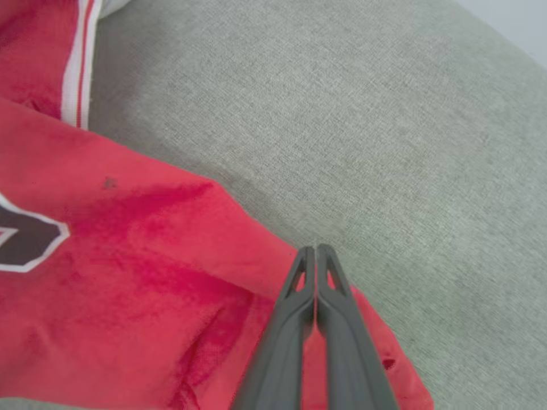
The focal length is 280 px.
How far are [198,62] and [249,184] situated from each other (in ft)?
0.287

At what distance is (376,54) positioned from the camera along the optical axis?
0.629 feet

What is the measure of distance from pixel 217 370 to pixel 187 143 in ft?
0.394

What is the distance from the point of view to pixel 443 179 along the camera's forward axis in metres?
0.168

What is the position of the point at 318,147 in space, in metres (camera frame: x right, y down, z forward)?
(0.027, -0.035, 0.170)

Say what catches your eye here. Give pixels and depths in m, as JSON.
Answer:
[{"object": "garment", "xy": [115, 256], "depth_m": 0.135}]

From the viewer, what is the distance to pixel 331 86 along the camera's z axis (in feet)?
0.595

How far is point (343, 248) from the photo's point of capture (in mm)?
156

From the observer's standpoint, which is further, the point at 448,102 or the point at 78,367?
the point at 448,102

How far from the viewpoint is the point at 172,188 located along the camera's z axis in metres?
0.130

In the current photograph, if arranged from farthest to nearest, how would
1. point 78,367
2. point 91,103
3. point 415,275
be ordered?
point 91,103, point 415,275, point 78,367

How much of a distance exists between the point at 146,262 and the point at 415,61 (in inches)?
8.45

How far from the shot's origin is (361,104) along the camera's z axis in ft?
0.587

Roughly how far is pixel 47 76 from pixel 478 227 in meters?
0.254

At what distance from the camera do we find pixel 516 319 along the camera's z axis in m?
0.147

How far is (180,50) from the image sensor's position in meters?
0.185

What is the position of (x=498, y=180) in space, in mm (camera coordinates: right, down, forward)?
(150, -17, 170)

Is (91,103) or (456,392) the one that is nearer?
(456,392)
